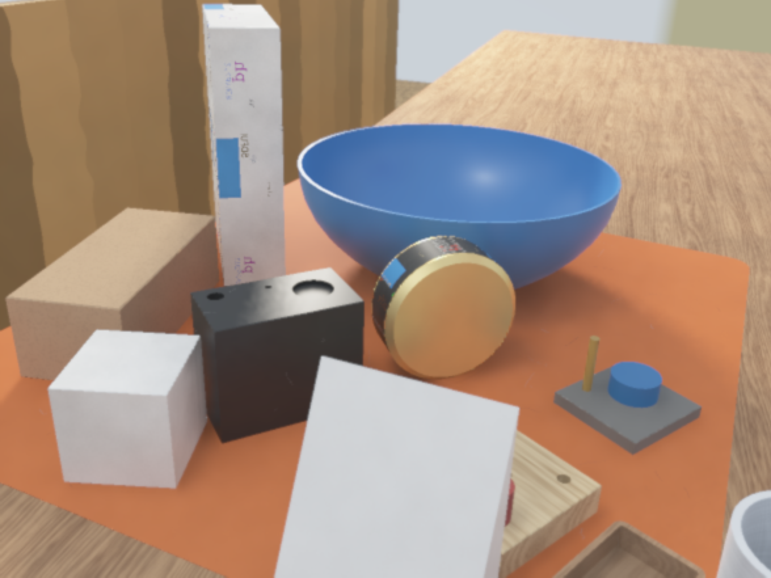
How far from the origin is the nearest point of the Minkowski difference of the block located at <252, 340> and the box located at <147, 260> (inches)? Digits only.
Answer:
1.6
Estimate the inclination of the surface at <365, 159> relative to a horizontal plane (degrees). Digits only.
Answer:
69
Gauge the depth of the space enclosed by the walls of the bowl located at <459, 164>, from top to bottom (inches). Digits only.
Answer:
3.1
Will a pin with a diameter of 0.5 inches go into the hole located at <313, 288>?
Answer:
Yes.
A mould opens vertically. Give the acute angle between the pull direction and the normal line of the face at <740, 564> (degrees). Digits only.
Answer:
90
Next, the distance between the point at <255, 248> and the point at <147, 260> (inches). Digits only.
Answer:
3.9
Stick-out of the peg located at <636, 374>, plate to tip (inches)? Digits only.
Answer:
0.5
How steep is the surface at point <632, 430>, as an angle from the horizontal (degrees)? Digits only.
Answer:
1
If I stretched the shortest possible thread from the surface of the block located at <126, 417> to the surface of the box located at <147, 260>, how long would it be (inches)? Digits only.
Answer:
1.0
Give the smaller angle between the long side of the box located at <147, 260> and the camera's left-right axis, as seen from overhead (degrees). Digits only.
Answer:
81
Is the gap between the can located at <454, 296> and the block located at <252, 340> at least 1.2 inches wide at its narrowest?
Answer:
No.
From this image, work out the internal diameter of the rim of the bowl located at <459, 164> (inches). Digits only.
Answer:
9.6
